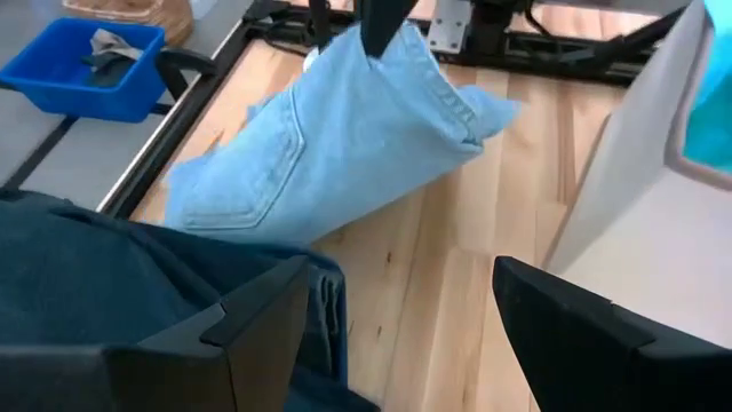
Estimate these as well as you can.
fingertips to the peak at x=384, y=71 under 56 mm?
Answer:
no
